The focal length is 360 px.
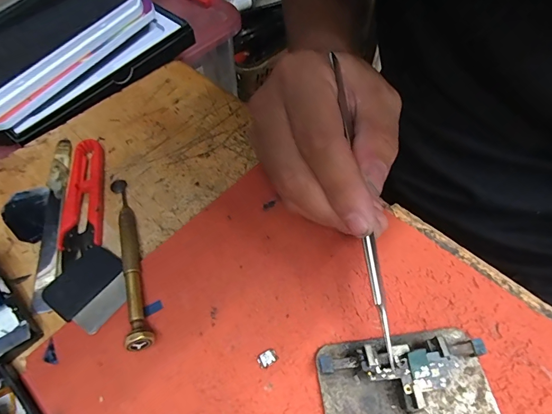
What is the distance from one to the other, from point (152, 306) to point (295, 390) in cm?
8.8

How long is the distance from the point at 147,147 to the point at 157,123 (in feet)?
0.085

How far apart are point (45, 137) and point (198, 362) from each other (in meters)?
0.206

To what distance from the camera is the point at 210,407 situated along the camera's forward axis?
0.174 metres

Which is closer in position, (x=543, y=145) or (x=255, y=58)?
(x=543, y=145)

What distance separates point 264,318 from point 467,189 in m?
0.205

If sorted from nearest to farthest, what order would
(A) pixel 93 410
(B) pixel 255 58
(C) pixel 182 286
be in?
(A) pixel 93 410 → (C) pixel 182 286 → (B) pixel 255 58

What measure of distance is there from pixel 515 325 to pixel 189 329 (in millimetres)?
173

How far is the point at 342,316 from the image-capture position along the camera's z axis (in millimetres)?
197

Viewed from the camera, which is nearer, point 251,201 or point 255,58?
point 251,201

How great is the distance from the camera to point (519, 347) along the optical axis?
0.188 m

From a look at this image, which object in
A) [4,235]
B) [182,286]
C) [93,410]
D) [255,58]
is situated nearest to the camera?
[93,410]

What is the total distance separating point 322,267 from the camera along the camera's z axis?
213 millimetres

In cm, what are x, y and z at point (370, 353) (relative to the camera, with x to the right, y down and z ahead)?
(4.4, 6.8, 16.9)

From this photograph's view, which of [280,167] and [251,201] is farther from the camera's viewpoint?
[251,201]

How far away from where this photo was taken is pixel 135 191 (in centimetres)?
24.8

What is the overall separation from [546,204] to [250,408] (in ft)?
0.821

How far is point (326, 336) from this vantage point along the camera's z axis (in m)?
0.192

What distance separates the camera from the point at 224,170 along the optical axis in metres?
0.257

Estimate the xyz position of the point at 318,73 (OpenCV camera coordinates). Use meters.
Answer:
(0.021, -0.064, 0.176)

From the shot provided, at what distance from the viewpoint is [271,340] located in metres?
0.191

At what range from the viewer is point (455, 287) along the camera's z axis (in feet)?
0.673

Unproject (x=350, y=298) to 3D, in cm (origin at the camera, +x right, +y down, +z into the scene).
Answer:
(4.1, 5.1, 20.3)
